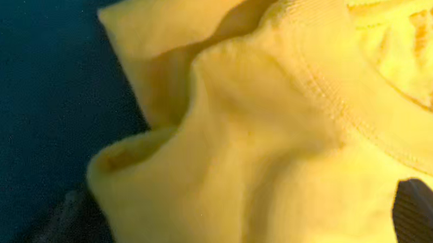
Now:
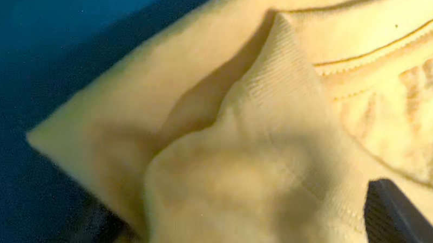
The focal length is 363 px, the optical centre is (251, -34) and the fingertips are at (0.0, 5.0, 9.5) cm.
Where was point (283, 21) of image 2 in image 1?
out of view
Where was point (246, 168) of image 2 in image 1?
[278, 74]
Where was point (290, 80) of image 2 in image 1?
[321, 4]
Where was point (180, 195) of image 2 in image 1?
[219, 88]
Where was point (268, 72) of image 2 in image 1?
out of view
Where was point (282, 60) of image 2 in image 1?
out of view
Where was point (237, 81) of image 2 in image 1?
[275, 2]
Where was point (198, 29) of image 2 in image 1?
out of view
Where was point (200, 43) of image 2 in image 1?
out of view
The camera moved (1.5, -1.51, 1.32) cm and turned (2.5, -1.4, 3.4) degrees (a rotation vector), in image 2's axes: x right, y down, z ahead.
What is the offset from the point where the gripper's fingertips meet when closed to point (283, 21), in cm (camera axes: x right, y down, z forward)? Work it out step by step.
Match in image 1: out of view, so can't triangulate
Depth ≈ 10.5 cm
Right of the camera = (x - centre x) · depth / focal length = (283 - 251) · 10.5 / 363 = 0.9 cm
Down from the camera = (y - centre y) · depth / focal length = (21 - (-34)) · 10.5 / 363 = 1.6 cm
From the fingertips = (right, down, depth) - fingertips = (0.9, 1.6, 10.5) - (0.0, 5.0, 9.5) = (0.9, -3.4, 1.0) cm
Between the fingers? no
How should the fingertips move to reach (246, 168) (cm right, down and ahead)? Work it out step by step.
Match in image 1: (278, 74)
Lens distortion: small
With the camera's turn undone = (278, 74) rotated by (-2.5, 1.4, -3.4) degrees = (294, 90)
Disparity in y = 90 - 168 = -78 px
Pixels from centre = 90 - (-34) = 124 px
Depth = (focal length · move down - pixels from centre · move ahead) / disparity = (363 · (-1.51) - 124 · 1.32) / (-78) = (-548.13 - 163.68) / (-78) = -711.81 / (-78) = 9.1 cm
Right of the camera ≈ -0.1 cm
Down from the camera ≈ 4.8 cm
From the fingertips = (right, down, depth) - fingertips = (-0.1, 4.8, 9.1) - (0.0, 5.0, 9.5) = (-0.1, -0.2, -0.4) cm
Between the fingers? yes
